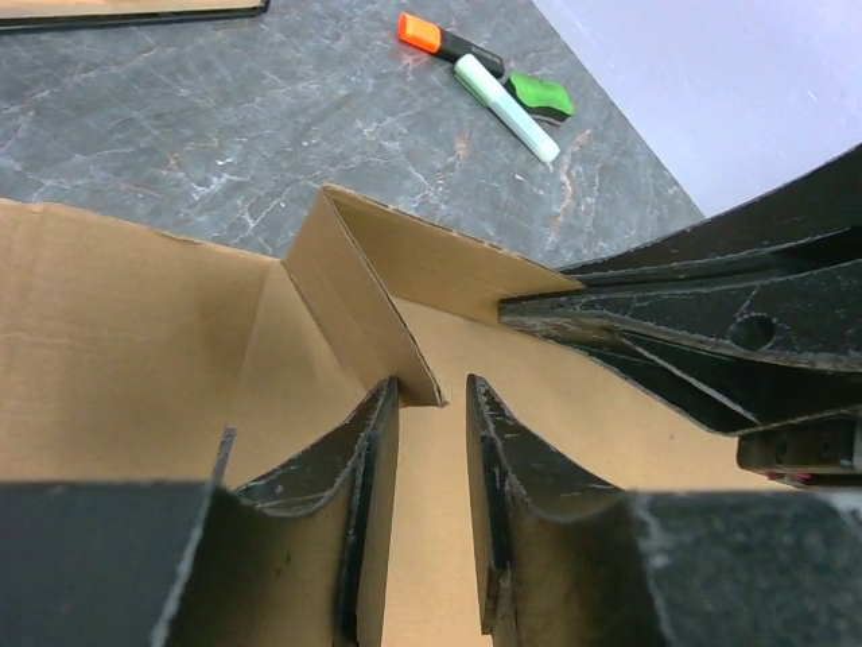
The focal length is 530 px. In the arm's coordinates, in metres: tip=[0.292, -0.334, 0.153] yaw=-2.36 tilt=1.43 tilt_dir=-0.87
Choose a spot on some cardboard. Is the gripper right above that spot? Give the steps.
Cardboard: at (148, 340)
Where the gripper would land: (301, 494)
Error right in the picture ≈ -0.076 m
Error up in the picture ≈ 0.020 m
Picture right, in the arm's axes = (cos(yaw), sin(yaw)) = (cos(-2.36), sin(-2.36)) = (-0.710, -0.704)
Picture up, in the arm's axes = (-sin(yaw), cos(yaw)) = (0.704, -0.710)
Move = error right · picture right + error up · picture up = -0.076 · (-0.710, -0.704) + 0.020 · (0.704, -0.710) = (0.068, 0.039) m
Target = tip + move = (0.292, -0.334) + (0.068, 0.039) = (0.360, -0.295) m
Distance to move = √(0.068² + 0.039²) = 0.078 m
Lined up (within 0.02 m)? 0.078 ≥ 0.02, so no
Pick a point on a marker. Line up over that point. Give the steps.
Marker: at (472, 73)
Where the gripper would land: (301, 494)
Error right in the picture ≈ 0.094 m
Error up in the picture ≈ 0.355 m
Picture right, in the arm's axes = (cos(yaw), sin(yaw)) = (cos(-2.36), sin(-2.36)) = (-0.710, -0.704)
Picture up, in the arm's axes = (-sin(yaw), cos(yaw)) = (0.704, -0.710)
Move = error right · picture right + error up · picture up = 0.094 · (-0.710, -0.704) + 0.355 · (0.704, -0.710) = (0.183, -0.318) m
Target = tip + move = (0.292, -0.334) + (0.183, -0.318) = (0.475, -0.652) m
Distance to move = √(0.183² + (-0.318)²) = 0.367 m
Already lined up (within 0.02 m)? 0.367 ≥ 0.02, so no
